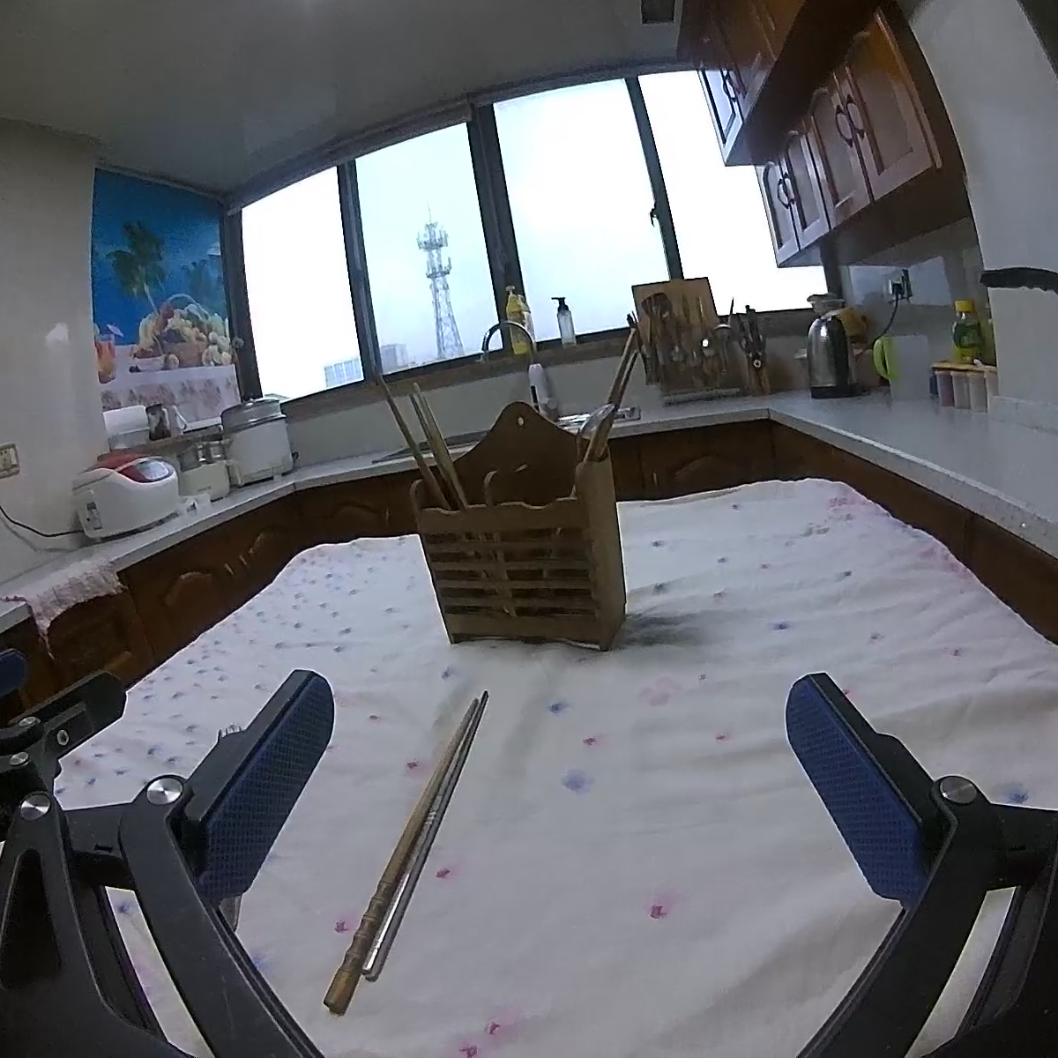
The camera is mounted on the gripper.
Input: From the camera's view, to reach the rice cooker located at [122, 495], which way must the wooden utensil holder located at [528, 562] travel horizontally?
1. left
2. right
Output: 1
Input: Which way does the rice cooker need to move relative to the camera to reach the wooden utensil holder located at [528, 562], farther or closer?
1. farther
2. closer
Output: 2
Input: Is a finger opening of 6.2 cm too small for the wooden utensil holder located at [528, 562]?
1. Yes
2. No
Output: 1
